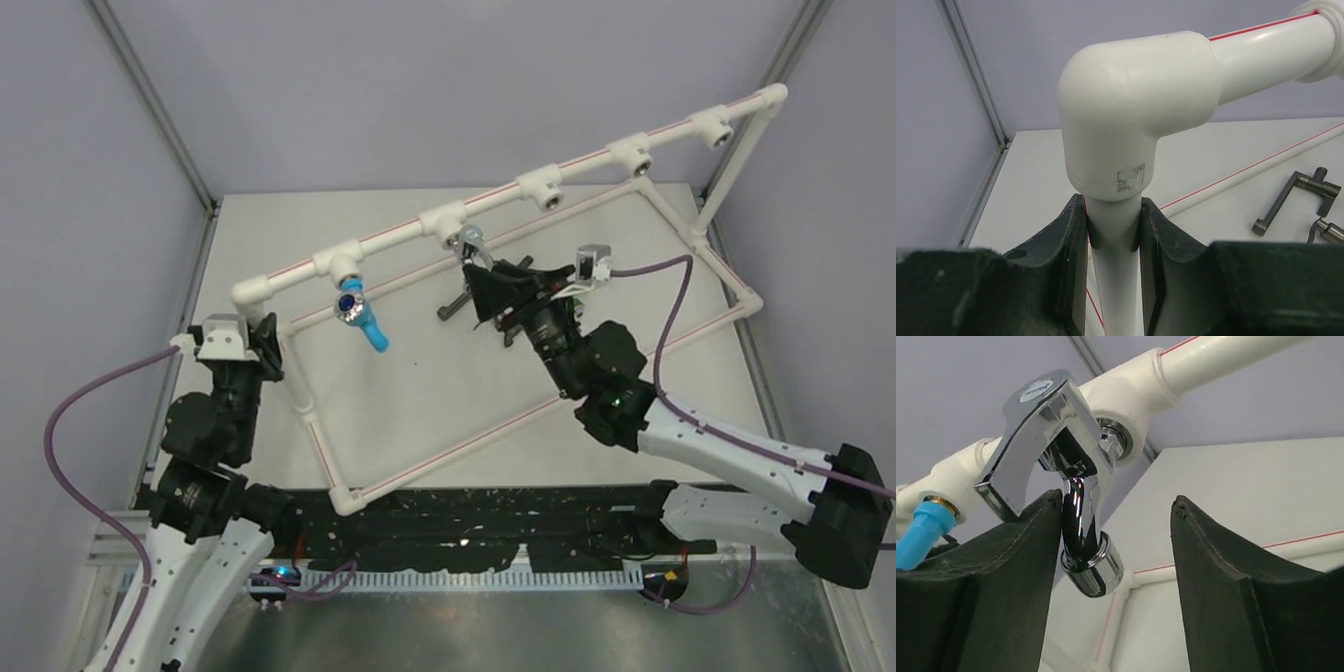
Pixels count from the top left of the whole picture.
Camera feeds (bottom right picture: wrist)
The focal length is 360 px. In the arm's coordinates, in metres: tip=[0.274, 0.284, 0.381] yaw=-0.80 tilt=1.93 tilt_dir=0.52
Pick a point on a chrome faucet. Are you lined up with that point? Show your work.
Chrome faucet: at (1039, 423)
Where the gripper would land if lowered straight down: (1114, 502)
Gap right in the picture ≈ 0.002 m
Gap up in the picture ≈ -0.014 m, after correcting for the viewing angle (in raw pixels, the point is above the landing spot)
Picture right, in the arm's axes = (cos(yaw), sin(yaw)) = (cos(-0.80), sin(-0.80)) = (0.697, -0.717)
Picture up, in the arm's axes = (-sin(yaw), cos(yaw)) = (0.717, 0.697)
Move = gap right * picture right + gap up * picture up = 0.002 * (0.697, -0.717) + (-0.014) * (0.717, 0.697) = (-0.009, -0.011) m
Goal = tip + move = (0.274, 0.284) + (-0.009, -0.011) = (0.265, 0.273) m
Distance to move = sqrt((-0.009)^2 + (-0.011)^2) = 0.014 m
Lined up (within 0.02 m)? 0.014 < 0.02, so yes
